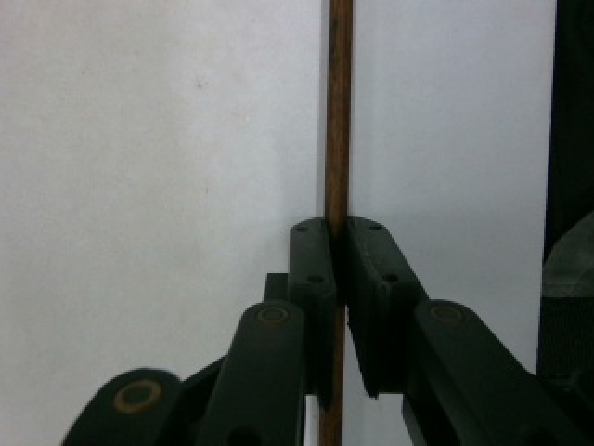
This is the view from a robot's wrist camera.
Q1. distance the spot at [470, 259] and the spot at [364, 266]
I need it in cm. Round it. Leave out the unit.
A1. 5

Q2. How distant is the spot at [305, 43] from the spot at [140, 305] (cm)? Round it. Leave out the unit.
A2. 8

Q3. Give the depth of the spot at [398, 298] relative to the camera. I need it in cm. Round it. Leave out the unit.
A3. 7

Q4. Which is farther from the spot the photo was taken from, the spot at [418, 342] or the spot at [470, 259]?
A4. spot at [470, 259]

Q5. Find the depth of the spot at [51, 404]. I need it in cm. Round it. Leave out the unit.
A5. 12

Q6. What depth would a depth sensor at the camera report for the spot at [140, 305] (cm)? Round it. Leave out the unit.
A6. 11

